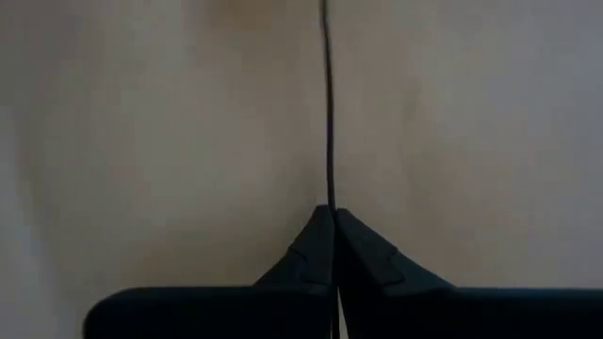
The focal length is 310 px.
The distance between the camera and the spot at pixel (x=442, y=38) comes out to 11.9 cm.
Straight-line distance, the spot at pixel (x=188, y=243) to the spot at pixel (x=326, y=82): 7.7 cm.
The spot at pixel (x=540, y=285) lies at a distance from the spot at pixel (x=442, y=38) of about 10.0 cm.
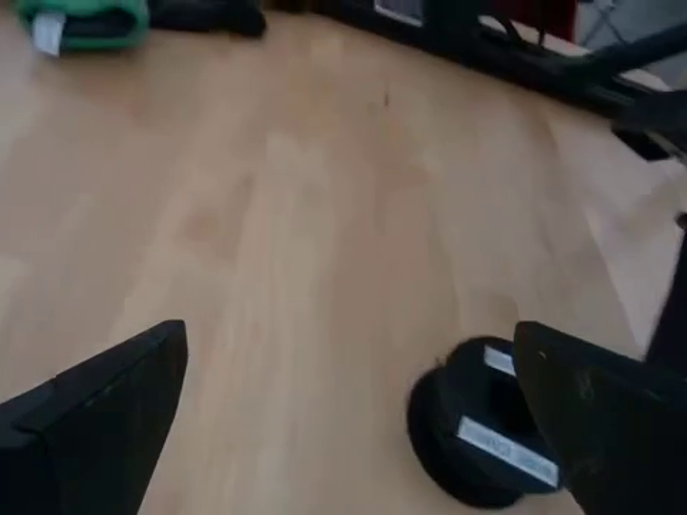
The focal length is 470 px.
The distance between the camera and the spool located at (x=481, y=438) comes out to 18.6 cm.
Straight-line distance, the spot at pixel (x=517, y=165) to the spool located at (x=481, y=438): 26.9 cm.
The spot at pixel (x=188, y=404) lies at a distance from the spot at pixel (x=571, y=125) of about 45.1 cm.
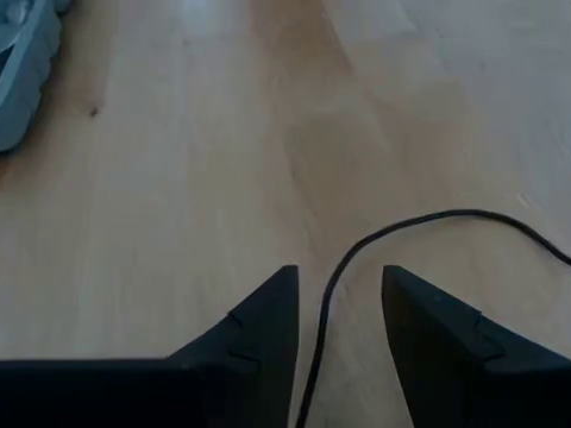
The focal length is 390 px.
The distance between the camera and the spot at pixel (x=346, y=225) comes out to 14.4 cm.
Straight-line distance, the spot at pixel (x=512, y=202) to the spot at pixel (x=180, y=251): 12.6 cm.
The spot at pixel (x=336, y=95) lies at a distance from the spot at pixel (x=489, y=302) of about 11.5 cm.
